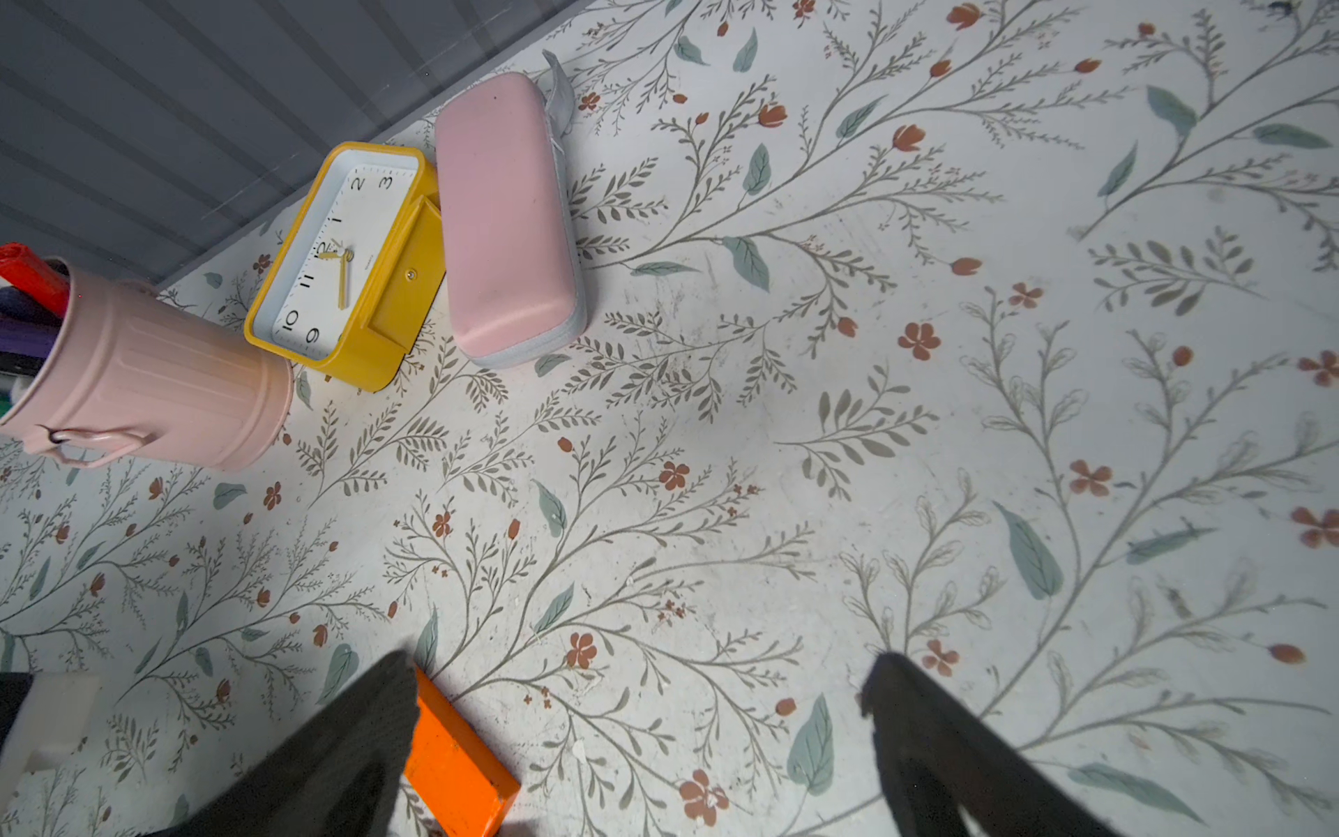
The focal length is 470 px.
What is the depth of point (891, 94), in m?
0.255
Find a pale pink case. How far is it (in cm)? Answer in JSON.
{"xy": [513, 271], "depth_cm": 24.7}
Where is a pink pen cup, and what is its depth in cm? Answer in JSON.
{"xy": [150, 385], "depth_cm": 26.4}
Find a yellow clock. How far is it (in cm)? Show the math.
Position in the image: (351, 286)
Opposite edges: (311, 368), (419, 151)
Size in pixels = sqrt((419 - 311)^2 + (368 - 151)^2) = 242 px
Real size ≈ 14.6 cm
Distance = focal length * real size / size in pixels = 470 * 14.6 / 242 = 28.4 cm
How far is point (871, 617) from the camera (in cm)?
19.5
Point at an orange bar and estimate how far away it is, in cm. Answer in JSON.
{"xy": [467, 789], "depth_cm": 21.2}
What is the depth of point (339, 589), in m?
0.281
